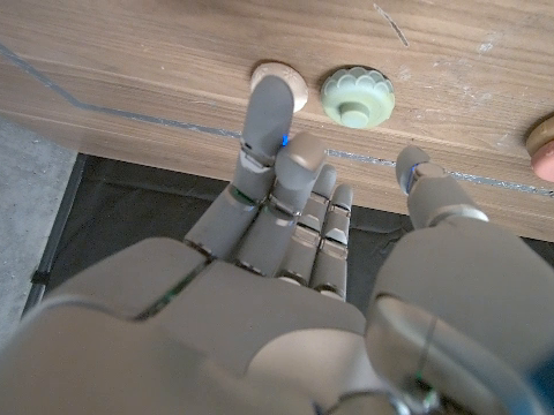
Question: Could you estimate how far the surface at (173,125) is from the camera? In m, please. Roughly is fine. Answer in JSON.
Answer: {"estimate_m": 0.39}

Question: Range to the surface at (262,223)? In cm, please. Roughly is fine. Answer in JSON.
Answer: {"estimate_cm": 10}

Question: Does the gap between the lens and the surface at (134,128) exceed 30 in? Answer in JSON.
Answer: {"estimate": false}

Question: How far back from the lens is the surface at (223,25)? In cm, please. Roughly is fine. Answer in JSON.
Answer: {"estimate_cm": 20}

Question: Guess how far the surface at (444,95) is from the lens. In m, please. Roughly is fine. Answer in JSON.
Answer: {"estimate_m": 0.20}

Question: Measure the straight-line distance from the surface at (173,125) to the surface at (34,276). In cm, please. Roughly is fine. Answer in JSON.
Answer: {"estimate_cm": 51}

